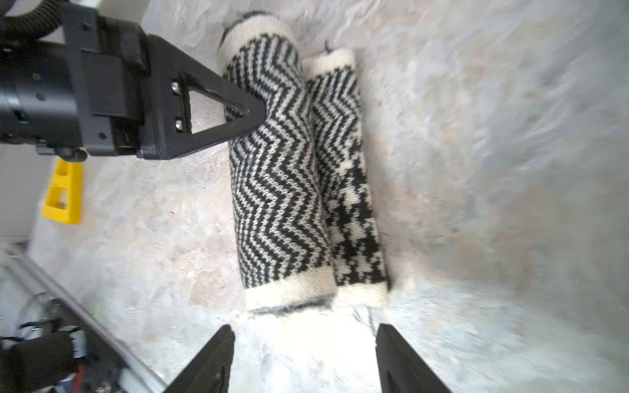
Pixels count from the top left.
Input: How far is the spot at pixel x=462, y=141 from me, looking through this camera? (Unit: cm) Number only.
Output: 18.1
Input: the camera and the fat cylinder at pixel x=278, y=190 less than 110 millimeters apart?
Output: No
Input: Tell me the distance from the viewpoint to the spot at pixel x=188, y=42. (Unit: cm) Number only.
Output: 32.4
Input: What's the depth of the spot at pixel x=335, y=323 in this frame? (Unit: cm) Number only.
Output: 20.4
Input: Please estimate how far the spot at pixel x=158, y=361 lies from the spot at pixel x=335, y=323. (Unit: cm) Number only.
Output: 24.4
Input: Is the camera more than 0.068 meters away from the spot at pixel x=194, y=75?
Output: Yes
